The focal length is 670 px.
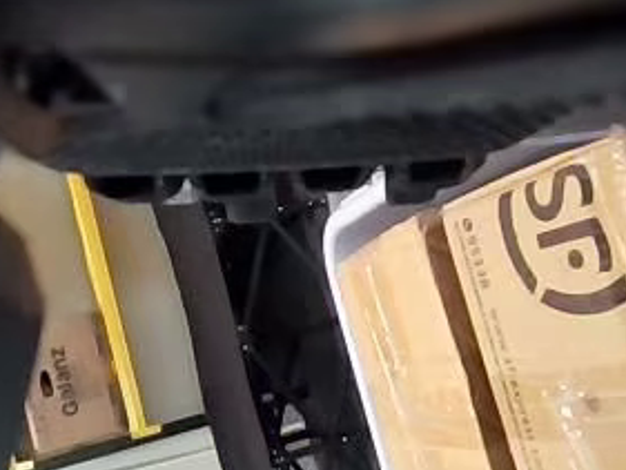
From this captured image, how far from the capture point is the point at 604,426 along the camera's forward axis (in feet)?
1.078

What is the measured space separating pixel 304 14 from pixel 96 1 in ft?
0.048

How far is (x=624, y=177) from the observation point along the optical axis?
292 mm

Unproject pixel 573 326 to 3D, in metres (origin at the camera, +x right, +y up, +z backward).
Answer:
(0.121, -0.045, -0.331)

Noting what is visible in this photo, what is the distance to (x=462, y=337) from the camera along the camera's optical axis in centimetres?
42.1

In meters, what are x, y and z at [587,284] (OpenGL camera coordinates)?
(0.121, -0.024, -0.319)

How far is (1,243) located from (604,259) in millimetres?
296

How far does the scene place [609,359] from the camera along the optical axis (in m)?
0.318

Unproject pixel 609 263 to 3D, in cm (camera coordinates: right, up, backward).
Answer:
(12.5, -1.4, -30.7)

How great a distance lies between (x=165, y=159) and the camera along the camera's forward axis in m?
0.077

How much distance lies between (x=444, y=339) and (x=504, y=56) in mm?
386

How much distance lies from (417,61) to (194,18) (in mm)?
18

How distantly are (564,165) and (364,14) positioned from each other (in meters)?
0.283

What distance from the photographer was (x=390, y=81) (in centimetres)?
6.0

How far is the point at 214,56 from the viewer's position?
5.3 centimetres

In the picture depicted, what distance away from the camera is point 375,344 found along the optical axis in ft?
1.671

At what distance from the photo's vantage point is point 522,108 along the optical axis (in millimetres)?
68
